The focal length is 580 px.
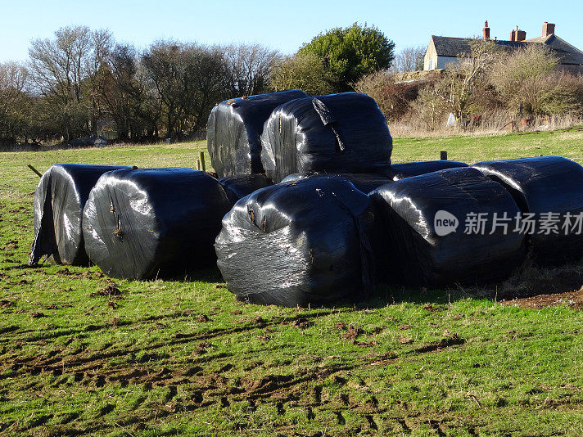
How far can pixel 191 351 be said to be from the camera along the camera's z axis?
524 centimetres

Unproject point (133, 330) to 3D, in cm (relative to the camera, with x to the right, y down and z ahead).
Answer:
(-160, 113, 585)

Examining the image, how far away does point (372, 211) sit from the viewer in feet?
21.6

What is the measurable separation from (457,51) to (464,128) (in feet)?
113

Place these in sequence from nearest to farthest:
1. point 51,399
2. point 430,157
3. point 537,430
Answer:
1. point 537,430
2. point 51,399
3. point 430,157

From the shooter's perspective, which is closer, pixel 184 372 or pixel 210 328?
pixel 184 372

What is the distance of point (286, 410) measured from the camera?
13.6 ft

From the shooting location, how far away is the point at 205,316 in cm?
614

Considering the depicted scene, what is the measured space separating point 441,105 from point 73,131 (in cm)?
2576

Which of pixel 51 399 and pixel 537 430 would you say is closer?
pixel 537 430

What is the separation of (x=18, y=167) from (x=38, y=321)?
2203 centimetres

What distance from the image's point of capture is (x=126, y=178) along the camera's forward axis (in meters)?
7.48

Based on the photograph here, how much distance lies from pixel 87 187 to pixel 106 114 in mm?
35862

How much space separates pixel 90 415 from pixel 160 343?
133 centimetres

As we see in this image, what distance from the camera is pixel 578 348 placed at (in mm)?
4905

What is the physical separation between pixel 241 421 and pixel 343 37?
39.4m

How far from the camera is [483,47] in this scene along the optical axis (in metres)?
28.6

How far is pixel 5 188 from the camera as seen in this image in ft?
57.7

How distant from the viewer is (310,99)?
27.2ft

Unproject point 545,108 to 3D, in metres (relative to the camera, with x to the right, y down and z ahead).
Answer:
(11.54, -5.00, 26.48)

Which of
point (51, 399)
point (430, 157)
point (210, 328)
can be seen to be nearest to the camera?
point (51, 399)

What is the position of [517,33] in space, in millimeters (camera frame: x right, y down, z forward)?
(22495, -18342, 57978)

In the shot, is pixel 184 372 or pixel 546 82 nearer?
pixel 184 372
